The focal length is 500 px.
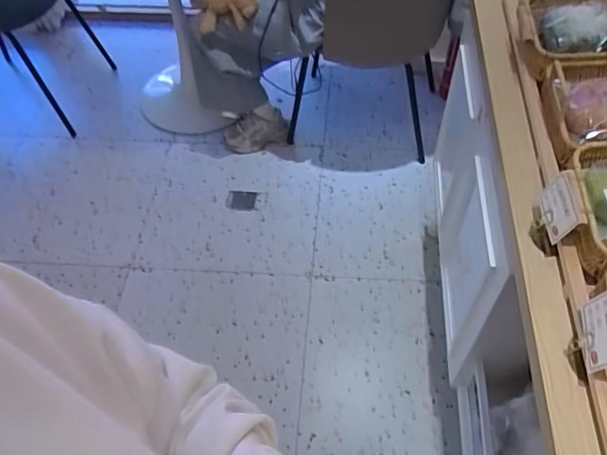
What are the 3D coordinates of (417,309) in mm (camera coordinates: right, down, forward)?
(355, 260, 1536)

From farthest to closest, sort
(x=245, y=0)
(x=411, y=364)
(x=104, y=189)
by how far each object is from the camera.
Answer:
1. (x=104, y=189)
2. (x=245, y=0)
3. (x=411, y=364)

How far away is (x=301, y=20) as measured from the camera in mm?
1668

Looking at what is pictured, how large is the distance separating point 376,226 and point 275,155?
1.653ft

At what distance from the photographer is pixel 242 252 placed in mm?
1706

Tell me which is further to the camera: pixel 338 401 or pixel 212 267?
pixel 212 267

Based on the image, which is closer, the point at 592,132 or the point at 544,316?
the point at 544,316

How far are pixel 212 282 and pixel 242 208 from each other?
310 millimetres

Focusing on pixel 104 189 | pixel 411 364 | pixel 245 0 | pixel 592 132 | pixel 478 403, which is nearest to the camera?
pixel 592 132

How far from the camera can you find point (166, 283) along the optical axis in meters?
1.688

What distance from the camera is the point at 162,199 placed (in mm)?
1893

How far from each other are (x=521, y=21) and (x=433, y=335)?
876mm

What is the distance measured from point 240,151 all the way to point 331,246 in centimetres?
59.2

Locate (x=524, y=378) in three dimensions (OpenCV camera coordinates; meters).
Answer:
(0.460, 0.315, 1.003)

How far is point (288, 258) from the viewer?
5.533 feet

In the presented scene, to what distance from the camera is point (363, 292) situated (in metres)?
1.577

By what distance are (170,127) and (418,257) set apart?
44.95 inches

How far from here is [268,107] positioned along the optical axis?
6.433 feet

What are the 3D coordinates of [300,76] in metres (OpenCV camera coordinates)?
(-0.009, -0.529, 1.858)

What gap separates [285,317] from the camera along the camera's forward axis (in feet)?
5.016

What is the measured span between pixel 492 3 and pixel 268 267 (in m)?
0.970

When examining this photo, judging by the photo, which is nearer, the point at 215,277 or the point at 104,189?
the point at 215,277

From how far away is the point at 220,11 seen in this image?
5.408 feet
